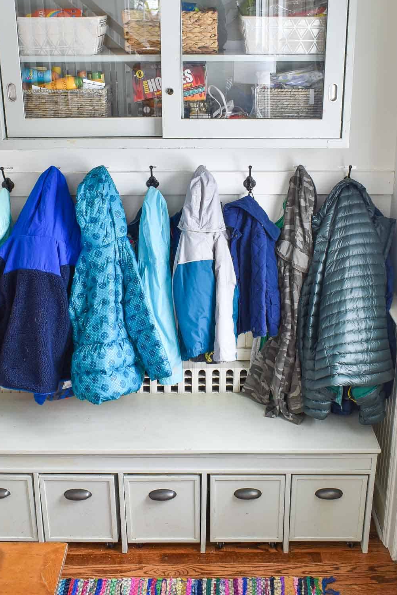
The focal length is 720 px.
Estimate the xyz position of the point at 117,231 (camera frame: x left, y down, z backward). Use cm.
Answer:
(28, -23, -247)

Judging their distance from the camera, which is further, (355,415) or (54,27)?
(355,415)

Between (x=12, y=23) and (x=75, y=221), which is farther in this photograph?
(x=75, y=221)

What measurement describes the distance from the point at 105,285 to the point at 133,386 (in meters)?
0.37

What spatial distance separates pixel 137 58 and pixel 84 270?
0.73 metres

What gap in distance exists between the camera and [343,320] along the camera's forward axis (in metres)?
2.46

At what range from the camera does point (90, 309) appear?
2.46 metres

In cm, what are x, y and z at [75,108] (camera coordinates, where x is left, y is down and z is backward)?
(40, -61, -230)

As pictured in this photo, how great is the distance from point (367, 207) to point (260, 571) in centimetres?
135

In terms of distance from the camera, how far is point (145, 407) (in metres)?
2.78

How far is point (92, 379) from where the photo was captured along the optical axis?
246 centimetres

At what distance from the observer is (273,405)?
2.72m

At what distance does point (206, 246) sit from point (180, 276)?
0.47ft

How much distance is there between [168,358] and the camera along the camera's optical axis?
8.47 feet

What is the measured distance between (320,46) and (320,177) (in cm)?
55

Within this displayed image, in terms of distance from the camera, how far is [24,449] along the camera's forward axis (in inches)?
101

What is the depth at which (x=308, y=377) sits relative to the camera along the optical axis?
261cm

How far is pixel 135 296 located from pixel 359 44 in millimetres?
1176

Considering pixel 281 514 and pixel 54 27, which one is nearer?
pixel 54 27

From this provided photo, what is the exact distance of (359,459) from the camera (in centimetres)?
258

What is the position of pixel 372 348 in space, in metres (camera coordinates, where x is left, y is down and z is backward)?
(-0.60, 0.18, -2.50)
